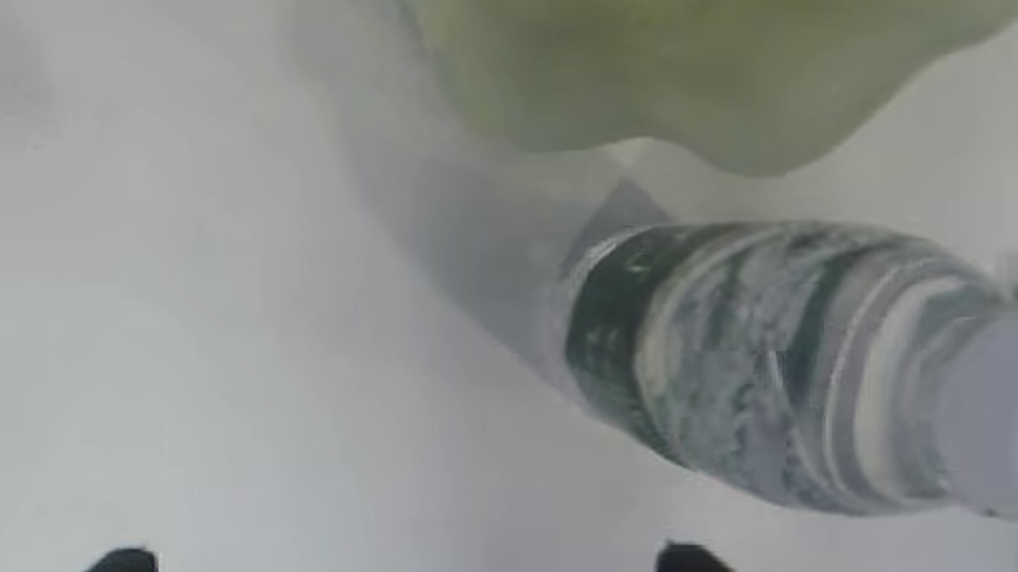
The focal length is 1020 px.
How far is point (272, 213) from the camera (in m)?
0.294
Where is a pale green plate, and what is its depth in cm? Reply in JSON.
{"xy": [574, 34], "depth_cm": 29.7}
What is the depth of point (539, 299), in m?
0.308
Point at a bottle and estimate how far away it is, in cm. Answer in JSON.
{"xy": [833, 368], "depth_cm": 17.5}
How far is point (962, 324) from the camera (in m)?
0.158
